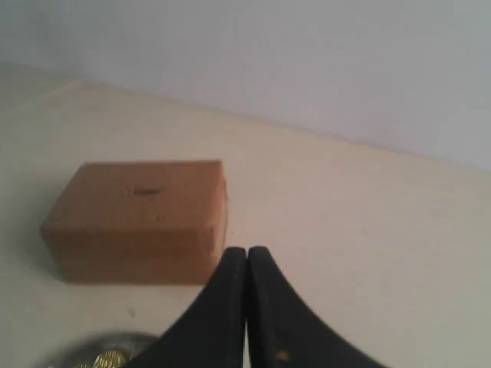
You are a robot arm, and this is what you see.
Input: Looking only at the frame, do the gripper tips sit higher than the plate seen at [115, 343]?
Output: Yep.
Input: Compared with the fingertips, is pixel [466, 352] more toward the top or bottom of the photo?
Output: Pixel [466, 352] is closer to the bottom edge than the fingertips.
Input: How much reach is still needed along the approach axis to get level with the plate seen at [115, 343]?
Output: 21.5 cm forward.
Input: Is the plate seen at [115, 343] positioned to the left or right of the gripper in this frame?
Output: Pretty sure it's left.
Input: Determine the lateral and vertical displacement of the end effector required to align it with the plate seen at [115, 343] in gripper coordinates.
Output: Move the gripper 13.5 cm left and 24.0 cm down.
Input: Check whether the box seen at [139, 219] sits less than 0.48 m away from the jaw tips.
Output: Yep.
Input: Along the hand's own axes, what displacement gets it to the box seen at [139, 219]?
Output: In the gripper's frame, the offset from the fingertips to the box seen at [139, 219] is 11.4 cm left, 12.5 cm down and 27.3 cm forward.
